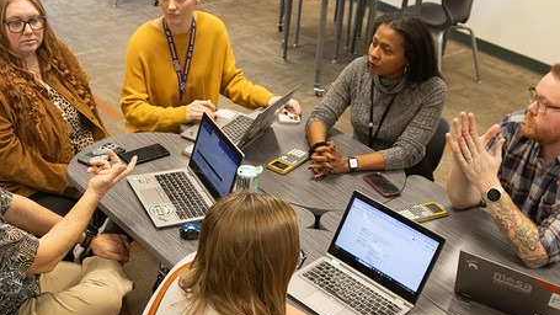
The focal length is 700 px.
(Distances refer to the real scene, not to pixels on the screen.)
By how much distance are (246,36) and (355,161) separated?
3744 mm

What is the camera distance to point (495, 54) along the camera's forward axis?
6.31 m

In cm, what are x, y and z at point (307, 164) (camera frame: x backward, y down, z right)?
(-291, 3, 11)

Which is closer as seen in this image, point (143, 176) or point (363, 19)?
point (143, 176)

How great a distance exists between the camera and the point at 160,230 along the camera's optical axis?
96.0 inches

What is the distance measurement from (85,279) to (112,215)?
0.25m

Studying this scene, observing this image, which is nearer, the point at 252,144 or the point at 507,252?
the point at 507,252

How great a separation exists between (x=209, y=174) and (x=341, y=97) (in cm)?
92

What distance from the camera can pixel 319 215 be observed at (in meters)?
2.64

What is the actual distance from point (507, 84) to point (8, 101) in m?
4.24

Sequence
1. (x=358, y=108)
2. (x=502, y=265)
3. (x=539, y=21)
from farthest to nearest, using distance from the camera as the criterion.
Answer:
(x=539, y=21)
(x=358, y=108)
(x=502, y=265)

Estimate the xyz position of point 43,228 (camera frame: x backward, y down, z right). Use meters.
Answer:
(-2.63, 0.27, -0.90)

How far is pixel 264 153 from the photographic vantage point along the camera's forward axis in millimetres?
2951

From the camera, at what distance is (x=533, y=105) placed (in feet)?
8.30

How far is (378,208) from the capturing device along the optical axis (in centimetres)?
219

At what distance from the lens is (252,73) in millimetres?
5654

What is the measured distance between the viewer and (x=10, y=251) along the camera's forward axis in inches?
81.1

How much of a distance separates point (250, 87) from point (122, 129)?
4.79 ft

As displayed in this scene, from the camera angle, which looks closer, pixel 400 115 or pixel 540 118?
pixel 540 118

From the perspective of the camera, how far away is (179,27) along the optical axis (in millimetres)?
3224

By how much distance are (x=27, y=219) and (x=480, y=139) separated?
167cm

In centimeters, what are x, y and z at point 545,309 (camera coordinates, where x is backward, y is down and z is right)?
(-211, 45, 79)

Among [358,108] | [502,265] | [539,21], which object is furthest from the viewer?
[539,21]
